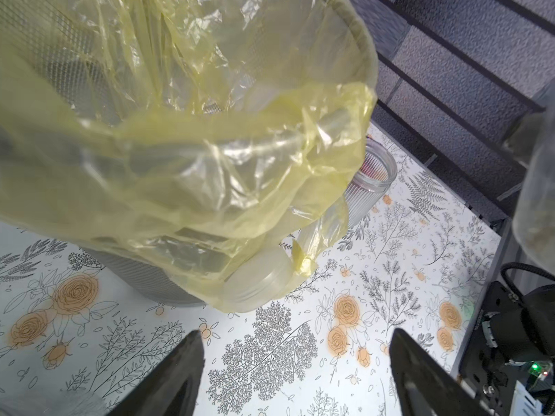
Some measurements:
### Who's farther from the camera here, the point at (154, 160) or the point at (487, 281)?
the point at (487, 281)

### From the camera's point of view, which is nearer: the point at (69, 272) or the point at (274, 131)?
the point at (274, 131)

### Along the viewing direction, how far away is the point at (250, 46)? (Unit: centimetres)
21.6 centimeters

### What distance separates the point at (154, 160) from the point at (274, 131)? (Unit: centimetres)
3.4 centimeters

